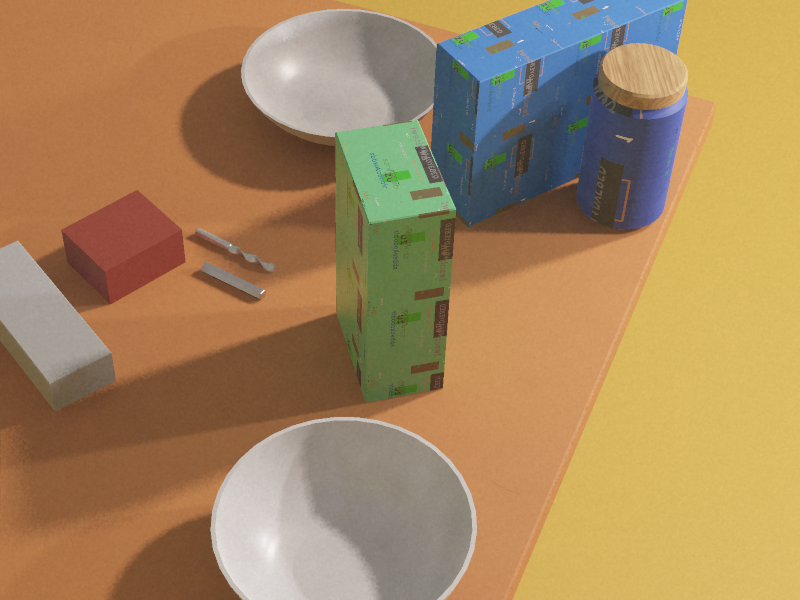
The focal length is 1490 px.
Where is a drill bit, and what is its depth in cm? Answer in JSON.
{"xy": [232, 249], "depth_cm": 119.8}
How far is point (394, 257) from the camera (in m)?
0.994
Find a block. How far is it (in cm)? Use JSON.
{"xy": [123, 246], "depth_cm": 115.2}
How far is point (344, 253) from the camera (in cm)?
107.5
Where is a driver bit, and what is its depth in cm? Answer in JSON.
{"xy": [233, 281], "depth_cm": 117.0}
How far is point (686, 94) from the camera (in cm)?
116.0
